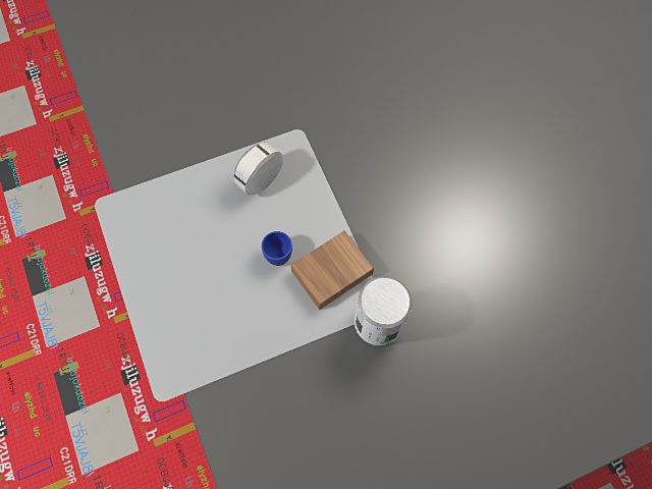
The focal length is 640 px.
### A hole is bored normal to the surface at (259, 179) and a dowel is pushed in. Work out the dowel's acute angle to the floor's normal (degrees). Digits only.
90

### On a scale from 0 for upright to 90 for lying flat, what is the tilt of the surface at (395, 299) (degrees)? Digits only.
90

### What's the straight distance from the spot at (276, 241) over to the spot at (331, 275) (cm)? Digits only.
10.9

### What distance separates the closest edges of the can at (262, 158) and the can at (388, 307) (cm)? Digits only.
24.8

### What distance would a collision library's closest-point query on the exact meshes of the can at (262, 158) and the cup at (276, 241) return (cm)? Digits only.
7.9

